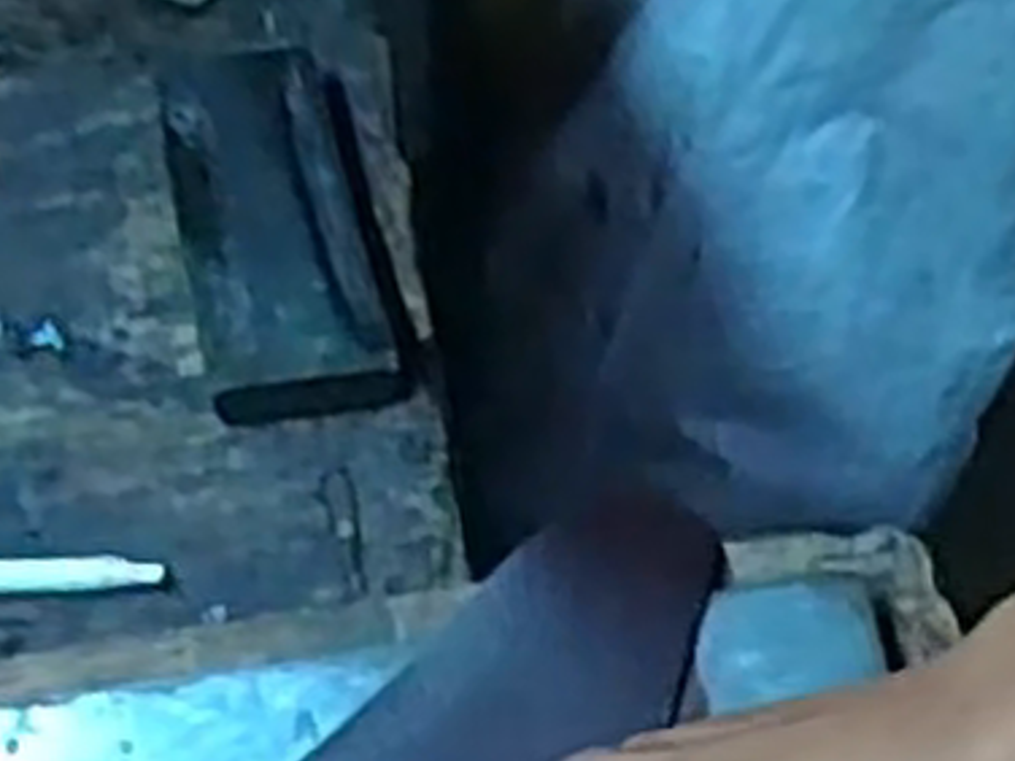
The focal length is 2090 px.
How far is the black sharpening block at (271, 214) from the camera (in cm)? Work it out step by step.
Opposite edges: (245, 51), (317, 418)
Real size: about 11.0 cm
Size in pixels = sqrt((317 - 245)^2 + (418 - 51)^2) = 374 px
Distance from the camera = focal length * real size / size in pixels = 2090 * 11.0 / 374 = 61.5 cm
